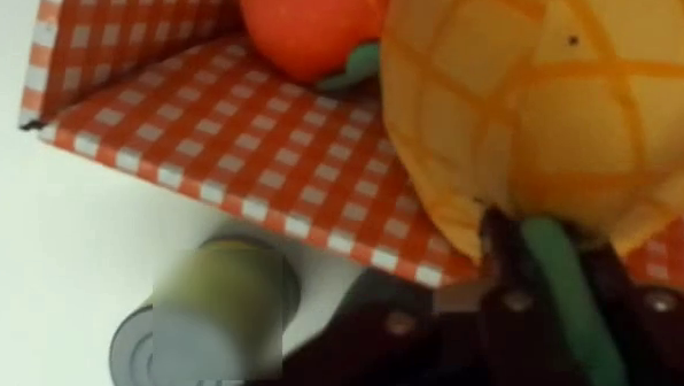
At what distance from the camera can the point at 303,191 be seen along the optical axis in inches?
7.85

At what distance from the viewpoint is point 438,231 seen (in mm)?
199

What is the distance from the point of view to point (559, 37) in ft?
0.461

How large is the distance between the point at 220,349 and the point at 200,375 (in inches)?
0.42

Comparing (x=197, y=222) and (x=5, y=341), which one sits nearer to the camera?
(x=197, y=222)

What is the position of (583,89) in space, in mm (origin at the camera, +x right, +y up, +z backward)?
(41, 18, -142)

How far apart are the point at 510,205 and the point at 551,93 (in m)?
0.023

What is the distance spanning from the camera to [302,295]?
0.994 ft

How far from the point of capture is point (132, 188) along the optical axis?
0.306 meters

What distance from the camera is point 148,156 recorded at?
19.7 cm

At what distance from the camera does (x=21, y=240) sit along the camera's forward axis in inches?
12.64

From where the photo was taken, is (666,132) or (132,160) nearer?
(666,132)

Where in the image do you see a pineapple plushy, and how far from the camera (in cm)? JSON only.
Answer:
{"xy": [578, 31], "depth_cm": 14.0}

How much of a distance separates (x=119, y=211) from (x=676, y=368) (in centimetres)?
23.7

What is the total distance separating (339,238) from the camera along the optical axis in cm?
19.0

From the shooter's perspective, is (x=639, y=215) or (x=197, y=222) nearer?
(x=639, y=215)

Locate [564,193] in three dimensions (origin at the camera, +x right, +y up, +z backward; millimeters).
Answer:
(40, 0, -149)

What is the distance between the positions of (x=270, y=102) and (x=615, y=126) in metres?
0.109

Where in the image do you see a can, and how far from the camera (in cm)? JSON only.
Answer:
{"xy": [171, 368], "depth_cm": 25.2}
